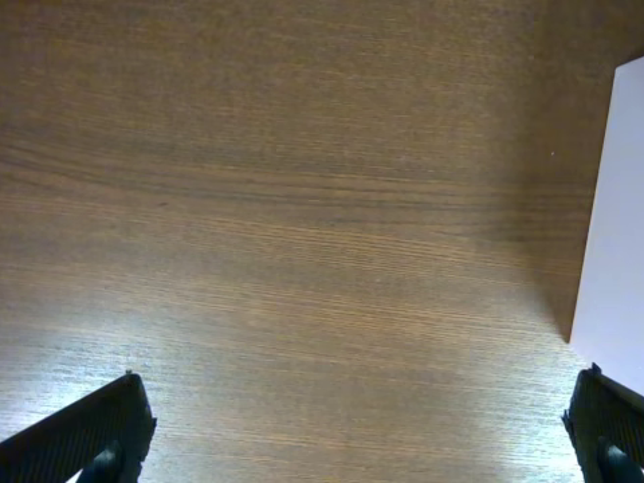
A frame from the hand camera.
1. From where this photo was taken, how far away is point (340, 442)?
Looks like 32.7cm.
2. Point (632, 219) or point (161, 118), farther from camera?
Point (161, 118) sits farther back.
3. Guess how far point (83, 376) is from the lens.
Depth: 34.0cm.
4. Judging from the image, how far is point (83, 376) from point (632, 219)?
approx 38.6cm
